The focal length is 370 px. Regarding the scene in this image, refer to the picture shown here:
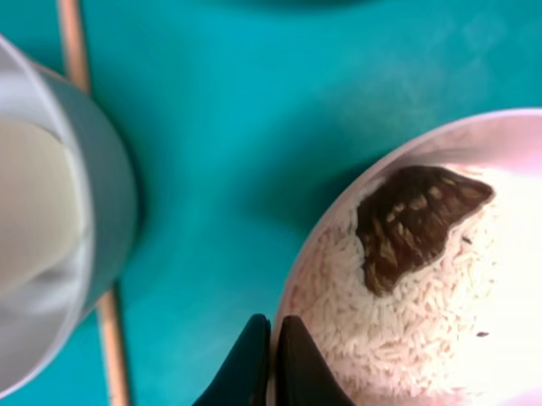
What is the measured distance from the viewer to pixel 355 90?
0.436ft

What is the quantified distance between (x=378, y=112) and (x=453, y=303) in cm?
7.2

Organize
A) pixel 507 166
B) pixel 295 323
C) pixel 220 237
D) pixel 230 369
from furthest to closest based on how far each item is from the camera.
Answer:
1. pixel 220 237
2. pixel 507 166
3. pixel 295 323
4. pixel 230 369

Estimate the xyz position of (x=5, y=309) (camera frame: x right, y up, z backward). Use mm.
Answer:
(-103, -41, -142)

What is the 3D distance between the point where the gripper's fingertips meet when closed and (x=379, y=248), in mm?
50

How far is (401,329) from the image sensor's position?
12.6cm

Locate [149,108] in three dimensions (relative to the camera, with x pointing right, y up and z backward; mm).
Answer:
(-48, 37, -145)

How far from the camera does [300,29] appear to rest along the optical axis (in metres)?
0.133

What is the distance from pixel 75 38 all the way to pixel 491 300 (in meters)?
0.184

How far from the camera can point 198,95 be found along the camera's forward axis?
141 mm

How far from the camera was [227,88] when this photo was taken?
0.139m

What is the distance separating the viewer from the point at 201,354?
0.155 meters

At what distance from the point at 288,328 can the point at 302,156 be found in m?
0.073

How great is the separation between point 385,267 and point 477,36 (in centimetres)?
8.6

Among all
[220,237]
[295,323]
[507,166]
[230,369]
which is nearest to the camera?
[230,369]

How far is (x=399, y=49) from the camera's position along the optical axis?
129 millimetres

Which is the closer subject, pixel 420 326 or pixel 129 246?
pixel 420 326

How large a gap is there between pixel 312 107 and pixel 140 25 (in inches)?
2.92

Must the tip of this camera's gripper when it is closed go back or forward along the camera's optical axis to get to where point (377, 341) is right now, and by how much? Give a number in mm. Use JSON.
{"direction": "forward", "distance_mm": 30}

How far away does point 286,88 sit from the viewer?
0.447ft

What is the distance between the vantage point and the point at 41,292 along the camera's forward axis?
0.489 ft

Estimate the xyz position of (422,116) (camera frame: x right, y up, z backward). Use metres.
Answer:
(0.055, 0.031, -0.131)

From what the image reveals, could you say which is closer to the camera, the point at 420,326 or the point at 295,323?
the point at 295,323

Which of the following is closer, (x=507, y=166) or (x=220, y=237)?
(x=507, y=166)

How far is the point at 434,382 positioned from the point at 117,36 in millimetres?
174

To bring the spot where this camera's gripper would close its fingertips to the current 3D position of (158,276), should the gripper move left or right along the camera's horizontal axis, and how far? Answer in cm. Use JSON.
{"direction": "left", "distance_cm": 4.7}

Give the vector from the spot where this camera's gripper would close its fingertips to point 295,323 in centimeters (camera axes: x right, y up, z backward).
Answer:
(0.5, 0.6, 0.8)
